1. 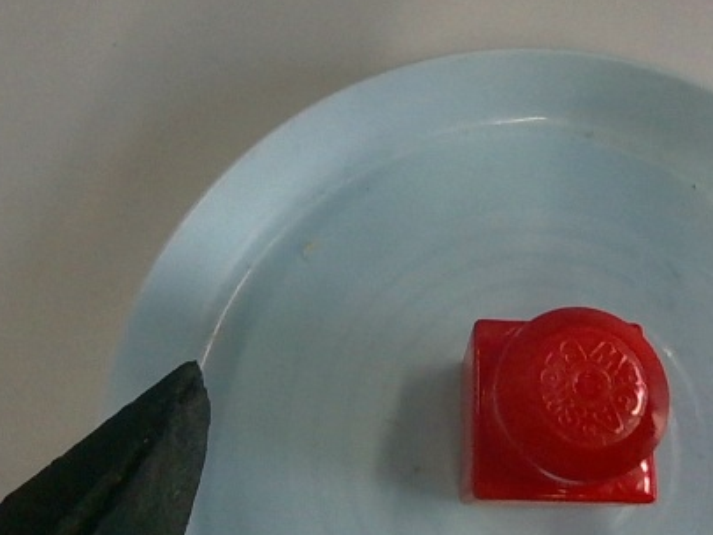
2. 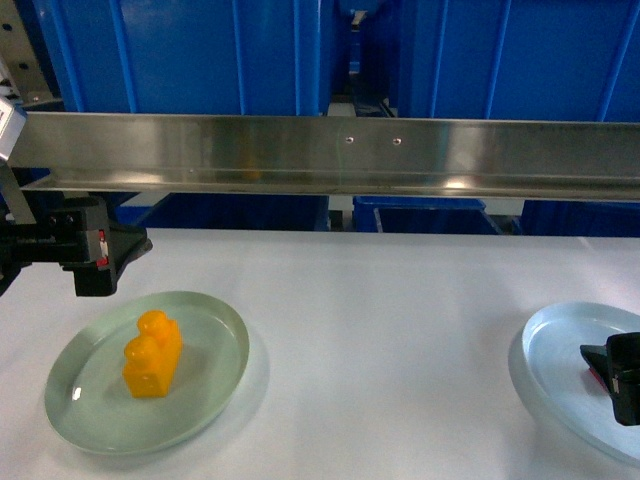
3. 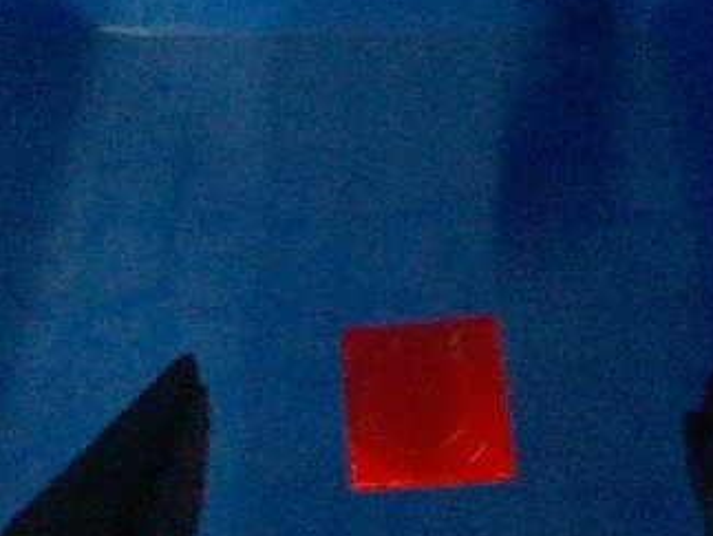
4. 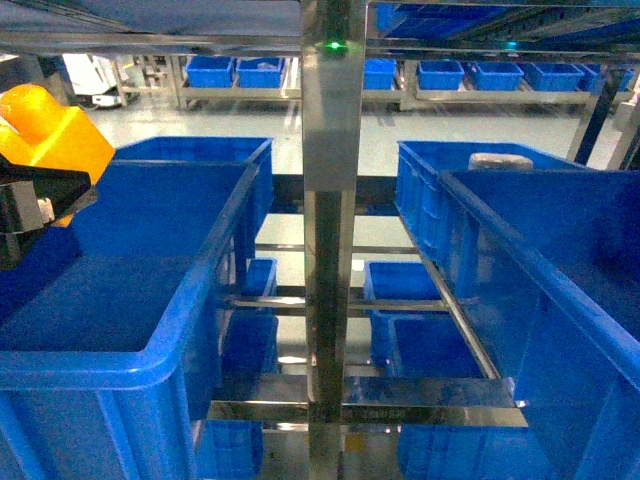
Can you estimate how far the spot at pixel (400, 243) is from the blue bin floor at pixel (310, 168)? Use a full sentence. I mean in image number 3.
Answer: The actual distance between the blue bin floor at pixel (310, 168) and the spot at pixel (400, 243) is close to 4.6 cm.
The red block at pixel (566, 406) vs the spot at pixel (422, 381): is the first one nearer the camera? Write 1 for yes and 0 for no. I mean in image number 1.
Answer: 1
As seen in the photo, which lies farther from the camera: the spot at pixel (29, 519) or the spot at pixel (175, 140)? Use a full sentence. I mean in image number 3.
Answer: Ranking the spot at pixel (29, 519) and the spot at pixel (175, 140) by depth, the farther comes out as the spot at pixel (175, 140).
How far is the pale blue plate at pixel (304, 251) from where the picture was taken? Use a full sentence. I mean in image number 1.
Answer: From the look of it, the pale blue plate at pixel (304, 251) is 17.1 cm from the camera.
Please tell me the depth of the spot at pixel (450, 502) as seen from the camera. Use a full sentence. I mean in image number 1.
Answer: From where the picture was taken, the spot at pixel (450, 502) is about 14.9 cm away.
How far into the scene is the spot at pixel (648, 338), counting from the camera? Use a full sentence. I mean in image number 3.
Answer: The picture puts the spot at pixel (648, 338) at a depth of 29.5 cm.
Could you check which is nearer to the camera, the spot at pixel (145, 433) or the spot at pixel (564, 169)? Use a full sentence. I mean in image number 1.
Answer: Between the spot at pixel (145, 433) and the spot at pixel (564, 169), the one more in the foreground is the spot at pixel (145, 433).
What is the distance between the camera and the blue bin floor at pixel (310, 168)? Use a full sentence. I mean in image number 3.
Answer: Measured from the camera, the blue bin floor at pixel (310, 168) is 32.8 cm away.
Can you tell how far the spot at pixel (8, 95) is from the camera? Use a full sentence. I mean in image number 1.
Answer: The camera sees the spot at pixel (8, 95) at a depth of 20.0 cm.
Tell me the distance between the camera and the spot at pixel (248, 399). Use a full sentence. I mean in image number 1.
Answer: From the lens, the spot at pixel (248, 399) is about 16.0 cm away.
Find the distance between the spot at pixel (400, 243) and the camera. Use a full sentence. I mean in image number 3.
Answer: From the lens, the spot at pixel (400, 243) is about 31.3 cm away.
